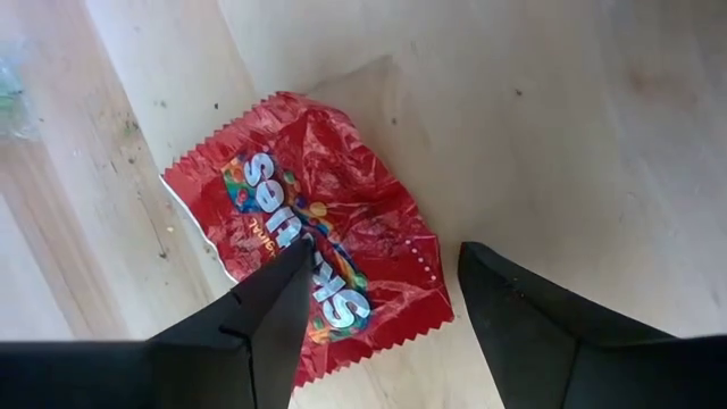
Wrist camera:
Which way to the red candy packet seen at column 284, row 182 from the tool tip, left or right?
Left
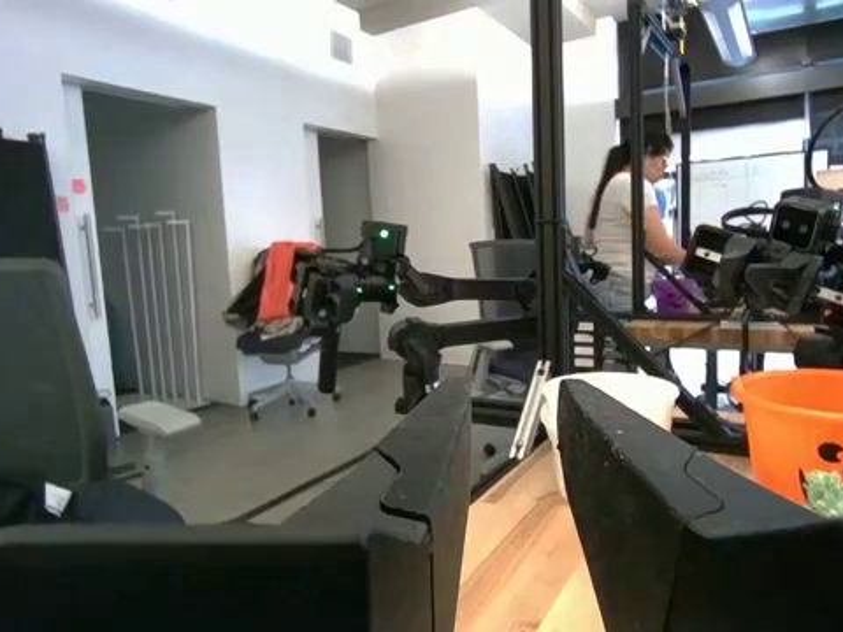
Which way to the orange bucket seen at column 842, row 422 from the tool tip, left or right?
Right
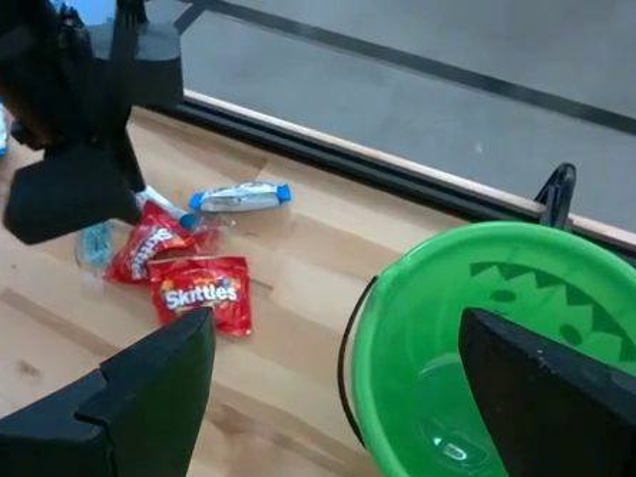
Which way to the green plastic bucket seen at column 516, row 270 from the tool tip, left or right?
Right
